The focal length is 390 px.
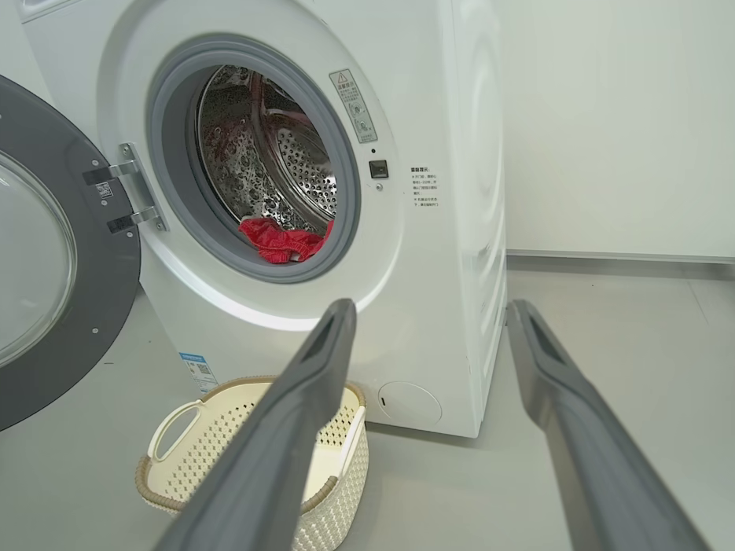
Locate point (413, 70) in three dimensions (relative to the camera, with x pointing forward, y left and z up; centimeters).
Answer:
(38.9, -4.6, 20.1)

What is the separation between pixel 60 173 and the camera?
53.6 centimetres

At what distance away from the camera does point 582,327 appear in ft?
2.682

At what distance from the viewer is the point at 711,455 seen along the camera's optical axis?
0.481m

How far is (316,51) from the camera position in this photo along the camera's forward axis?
43.3cm

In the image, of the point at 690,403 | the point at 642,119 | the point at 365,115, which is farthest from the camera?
the point at 642,119

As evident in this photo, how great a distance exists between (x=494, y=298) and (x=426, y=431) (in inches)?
10.92

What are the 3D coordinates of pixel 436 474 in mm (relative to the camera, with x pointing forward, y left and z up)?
(571, -106, -310)

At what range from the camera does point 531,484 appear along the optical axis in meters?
0.517

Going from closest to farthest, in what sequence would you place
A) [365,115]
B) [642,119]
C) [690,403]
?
[365,115], [690,403], [642,119]

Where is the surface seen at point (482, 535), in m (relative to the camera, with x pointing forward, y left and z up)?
(0.470, -0.150, -0.345)

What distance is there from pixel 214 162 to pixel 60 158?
192mm

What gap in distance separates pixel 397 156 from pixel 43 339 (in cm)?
51.1

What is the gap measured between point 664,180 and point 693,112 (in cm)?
14.3

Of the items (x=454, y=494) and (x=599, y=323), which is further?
(x=599, y=323)

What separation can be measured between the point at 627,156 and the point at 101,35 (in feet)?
3.151

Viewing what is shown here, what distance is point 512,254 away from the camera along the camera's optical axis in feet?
3.412

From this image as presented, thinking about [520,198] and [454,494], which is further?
[520,198]

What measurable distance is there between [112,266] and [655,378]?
3.007 feet

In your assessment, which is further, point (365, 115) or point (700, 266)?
point (700, 266)

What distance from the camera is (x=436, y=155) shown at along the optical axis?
0.415 metres

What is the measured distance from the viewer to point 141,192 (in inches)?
24.40

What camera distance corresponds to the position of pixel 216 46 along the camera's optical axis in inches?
19.01
